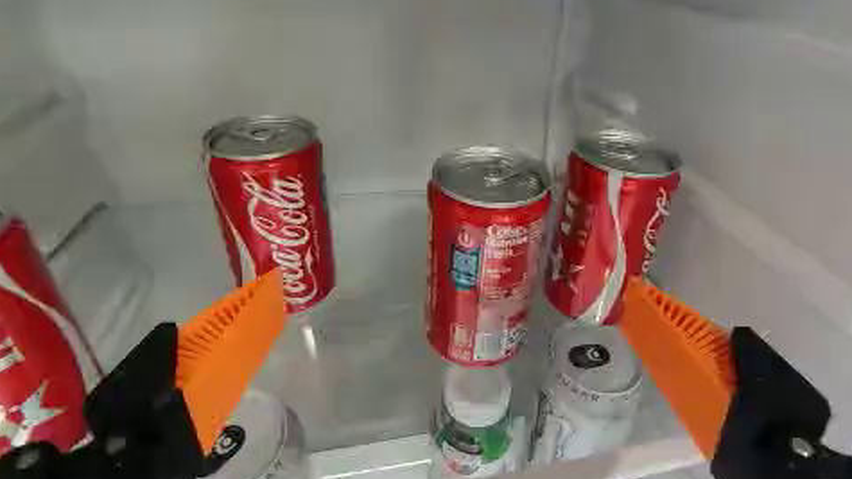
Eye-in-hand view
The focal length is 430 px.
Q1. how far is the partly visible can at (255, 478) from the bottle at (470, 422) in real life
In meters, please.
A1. 0.112 m.

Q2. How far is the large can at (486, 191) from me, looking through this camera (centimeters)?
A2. 18.5 cm.

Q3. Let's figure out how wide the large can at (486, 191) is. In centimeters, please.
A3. 5.2 cm.

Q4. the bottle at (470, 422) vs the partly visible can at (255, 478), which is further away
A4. The bottle.

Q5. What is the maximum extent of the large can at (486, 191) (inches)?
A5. 4.3 in.

